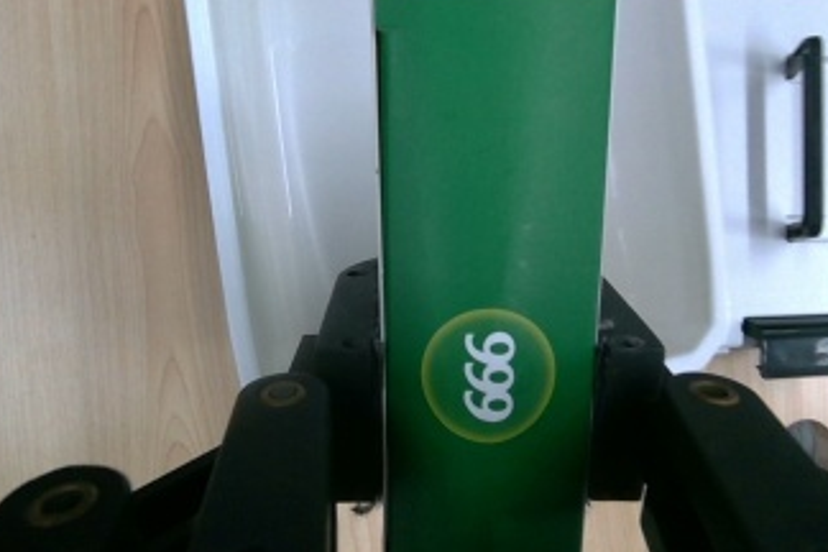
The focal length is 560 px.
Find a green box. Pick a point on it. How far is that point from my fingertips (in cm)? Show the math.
Where the fingertips would meet: pixel (464, 307), depth ≈ 11.2 cm
Green box: pixel (494, 39), depth ≈ 6.4 cm
Ahead = object depth - fingertip depth = 6.4 - 11.2 = -4.8 cm
Right of the fingertips ≈ 0.0 cm
Down from the fingertips ≈ -3.4 cm
Distance = √(ahead² + right² + down²) = √((-4.8)² + 0.0² + (-3.4)²) = 5.9 cm
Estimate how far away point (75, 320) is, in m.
0.288
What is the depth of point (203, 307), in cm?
29.8
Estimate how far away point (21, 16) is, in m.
0.280
